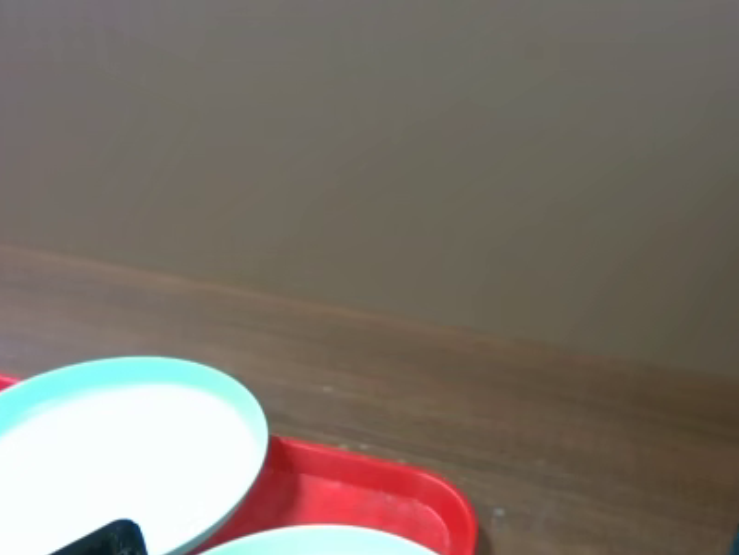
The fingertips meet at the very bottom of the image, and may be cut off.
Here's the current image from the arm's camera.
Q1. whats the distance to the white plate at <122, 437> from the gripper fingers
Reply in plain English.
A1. The distance from the fingertips to the white plate at <122, 437> is 0.362 metres.

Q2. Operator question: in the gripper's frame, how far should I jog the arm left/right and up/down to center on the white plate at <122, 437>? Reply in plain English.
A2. To line the gripper up with the white plate at <122, 437> in its own frame, it should move 0.207 metres left and 0.155 metres down.

